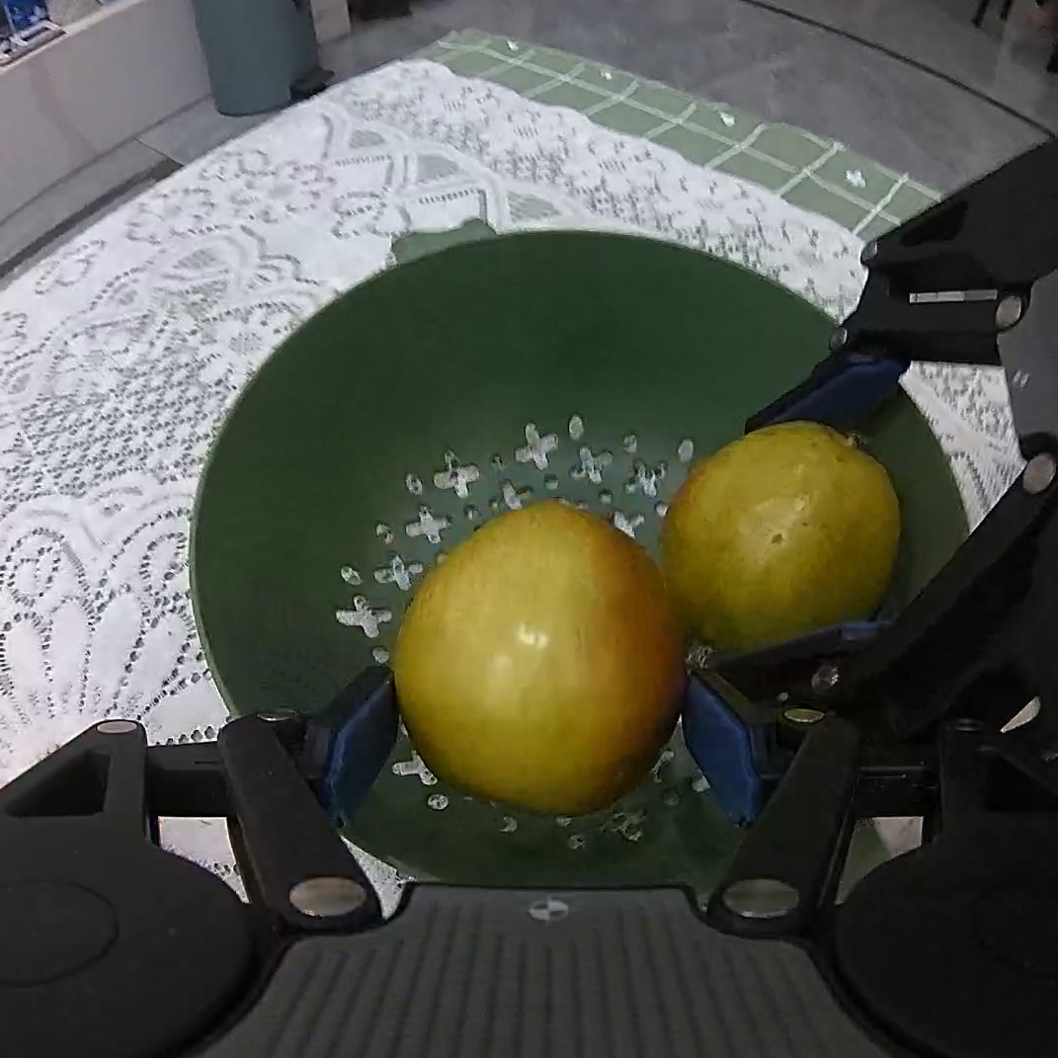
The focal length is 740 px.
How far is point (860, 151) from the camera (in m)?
1.238
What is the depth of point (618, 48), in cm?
147.1
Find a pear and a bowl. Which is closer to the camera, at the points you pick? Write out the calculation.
Pear: pixel (539, 657), depth ~ 12.4 cm
Bowl: pixel (544, 313), depth ~ 24.2 cm
Comparison: 12.4 < 24.2
Answer: pear
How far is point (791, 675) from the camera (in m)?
0.162
